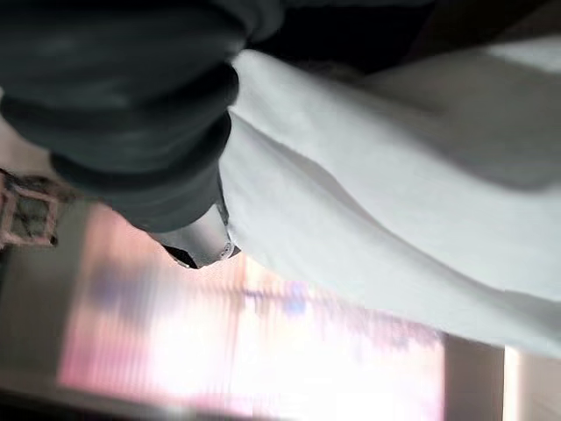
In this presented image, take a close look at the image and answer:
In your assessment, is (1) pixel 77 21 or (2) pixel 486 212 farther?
(2) pixel 486 212

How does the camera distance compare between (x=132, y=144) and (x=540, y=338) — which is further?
(x=540, y=338)

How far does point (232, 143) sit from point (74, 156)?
5.6cm

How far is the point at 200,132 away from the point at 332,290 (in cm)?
11.4

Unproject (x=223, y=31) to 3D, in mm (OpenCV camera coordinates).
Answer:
(-10, -44, 64)

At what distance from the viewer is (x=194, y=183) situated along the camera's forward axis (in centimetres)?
10.3

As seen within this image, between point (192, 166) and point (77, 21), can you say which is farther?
point (192, 166)

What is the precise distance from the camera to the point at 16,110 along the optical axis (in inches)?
2.67

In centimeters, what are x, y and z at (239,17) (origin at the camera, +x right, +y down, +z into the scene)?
(-0.7, -5.0, 6.7)

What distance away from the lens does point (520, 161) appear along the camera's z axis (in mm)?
91

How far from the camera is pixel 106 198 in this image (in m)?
0.096

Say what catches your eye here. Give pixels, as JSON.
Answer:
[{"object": "duvet", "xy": [368, 220]}]

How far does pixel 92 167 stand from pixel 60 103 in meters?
0.023

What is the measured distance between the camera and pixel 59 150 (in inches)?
3.05

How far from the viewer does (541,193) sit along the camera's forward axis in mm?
92

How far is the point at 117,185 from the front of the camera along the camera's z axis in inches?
3.52

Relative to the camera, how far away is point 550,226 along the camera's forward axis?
0.098 metres
